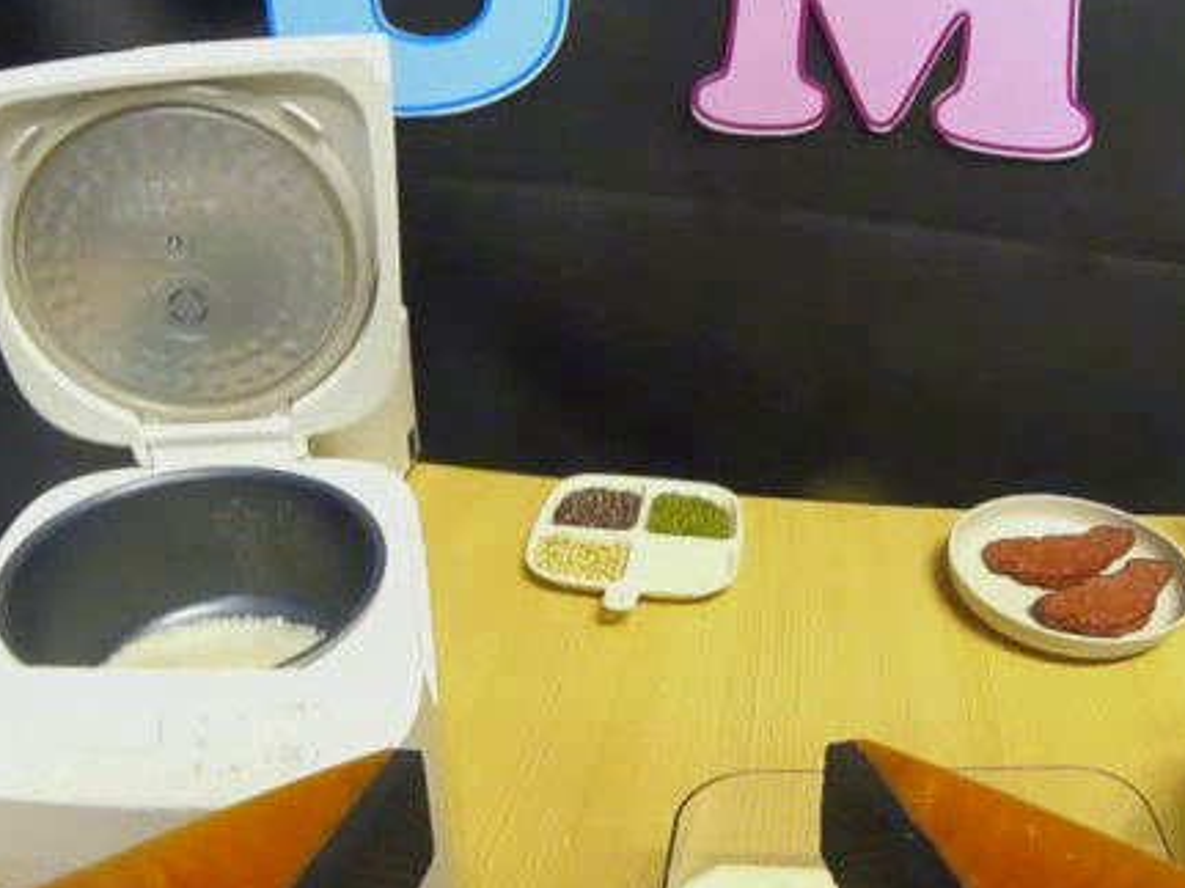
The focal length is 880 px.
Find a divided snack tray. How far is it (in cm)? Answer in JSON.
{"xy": [636, 534], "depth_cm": 65.0}
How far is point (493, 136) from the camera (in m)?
0.726
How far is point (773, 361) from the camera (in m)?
0.762
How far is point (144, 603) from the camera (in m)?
0.431
